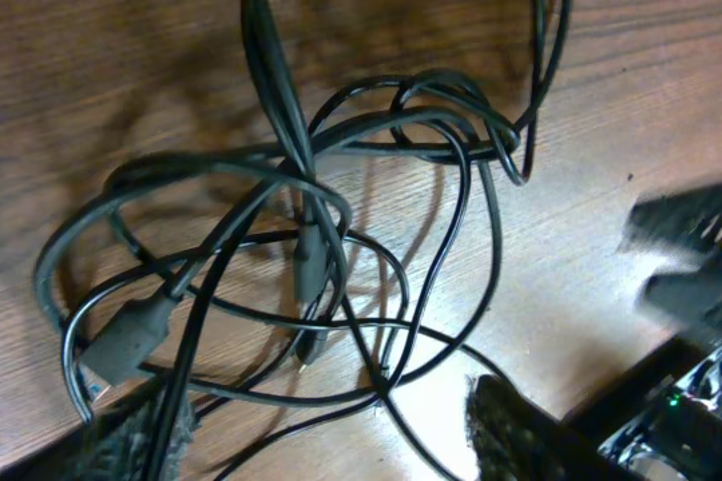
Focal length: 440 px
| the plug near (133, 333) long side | 0.03m |
